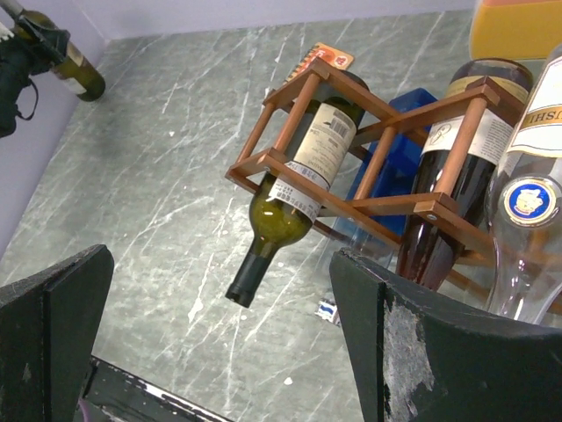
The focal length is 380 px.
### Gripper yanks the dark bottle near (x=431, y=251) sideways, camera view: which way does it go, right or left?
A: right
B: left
B: left

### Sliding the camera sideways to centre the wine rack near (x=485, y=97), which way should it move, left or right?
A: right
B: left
A: right

